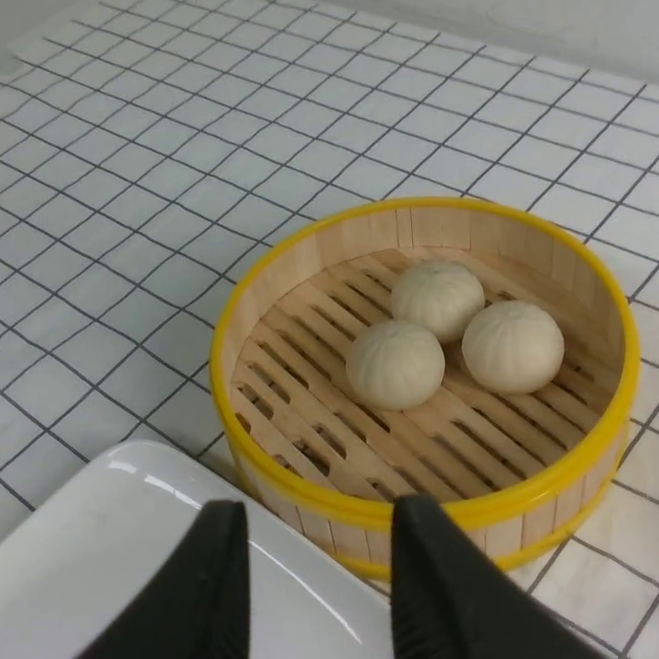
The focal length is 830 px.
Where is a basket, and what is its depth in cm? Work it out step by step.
Position in the image: (513, 456)
Edges: (217, 406), (638, 366)
Span in the image = √((638 - 217)² + (406 - 366)²) = 423 px
Physical span ≈ 20.6 cm
Depth = focal length · physical span / span in the image = 830 · 20.6 / 423 = 40.4 cm
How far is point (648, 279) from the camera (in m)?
0.511
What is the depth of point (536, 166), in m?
0.601
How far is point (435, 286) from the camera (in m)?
0.456
